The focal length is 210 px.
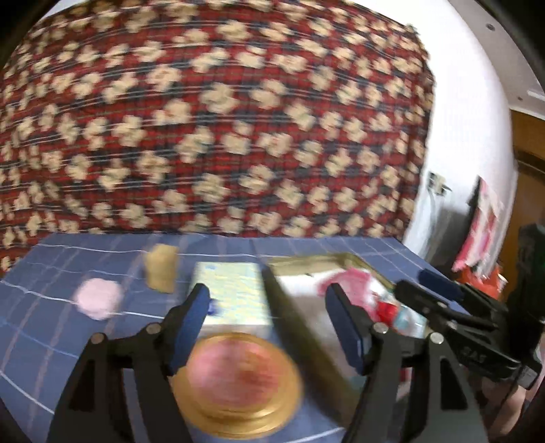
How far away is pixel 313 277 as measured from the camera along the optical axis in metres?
0.386

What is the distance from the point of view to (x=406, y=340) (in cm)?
6.8

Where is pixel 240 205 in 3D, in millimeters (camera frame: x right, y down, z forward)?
(-63, -68, 502)

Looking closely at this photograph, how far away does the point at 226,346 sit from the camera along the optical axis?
17.3cm

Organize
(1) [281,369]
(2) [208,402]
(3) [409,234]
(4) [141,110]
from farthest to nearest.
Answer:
1. (3) [409,234]
2. (4) [141,110]
3. (1) [281,369]
4. (2) [208,402]

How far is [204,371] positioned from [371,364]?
5.52 inches

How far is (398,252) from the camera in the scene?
0.571 meters

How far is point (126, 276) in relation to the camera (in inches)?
11.93

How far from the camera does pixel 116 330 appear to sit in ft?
0.660

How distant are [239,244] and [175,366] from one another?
42.6 centimetres

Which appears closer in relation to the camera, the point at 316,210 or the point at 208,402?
the point at 208,402

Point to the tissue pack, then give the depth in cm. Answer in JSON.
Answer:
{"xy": [231, 292], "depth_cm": 24.6}

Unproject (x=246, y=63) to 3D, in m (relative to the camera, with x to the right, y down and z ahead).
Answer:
(-0.045, -0.375, 0.347)

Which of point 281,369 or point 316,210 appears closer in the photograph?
point 281,369

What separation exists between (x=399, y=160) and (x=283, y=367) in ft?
2.343

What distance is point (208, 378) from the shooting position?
138 mm

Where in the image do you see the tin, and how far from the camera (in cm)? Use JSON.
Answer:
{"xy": [290, 327], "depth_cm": 25.4}

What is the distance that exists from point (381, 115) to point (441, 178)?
498mm

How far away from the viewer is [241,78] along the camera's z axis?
0.357 meters
